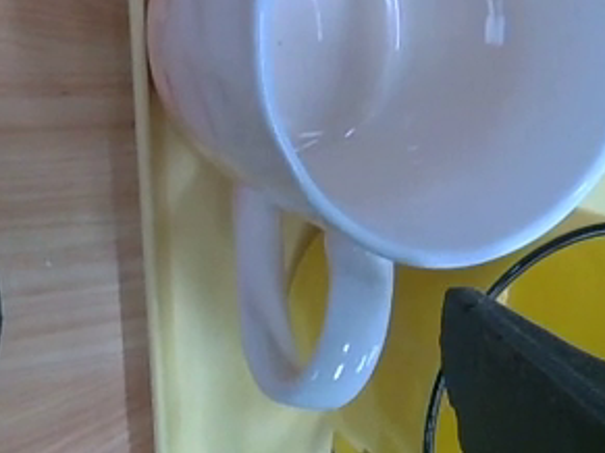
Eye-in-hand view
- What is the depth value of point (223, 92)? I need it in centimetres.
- 15.2 centimetres from the camera.
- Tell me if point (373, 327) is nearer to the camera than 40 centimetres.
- yes
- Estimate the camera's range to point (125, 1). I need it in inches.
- The depth is 8.3 inches.
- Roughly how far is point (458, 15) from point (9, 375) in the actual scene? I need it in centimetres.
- About 15.4 centimetres apart.
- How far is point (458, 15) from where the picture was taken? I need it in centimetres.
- I'd estimate 21.1 centimetres.
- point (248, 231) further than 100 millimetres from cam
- yes
